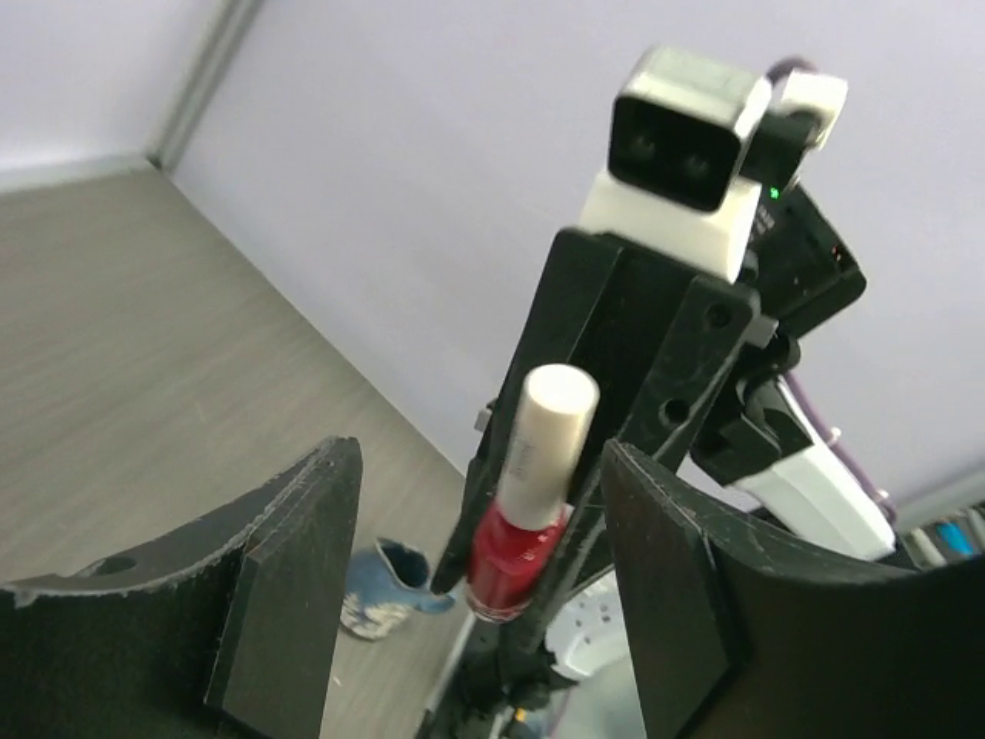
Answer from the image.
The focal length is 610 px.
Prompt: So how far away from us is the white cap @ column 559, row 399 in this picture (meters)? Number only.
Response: 0.126

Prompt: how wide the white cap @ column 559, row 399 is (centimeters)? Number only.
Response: 1.7

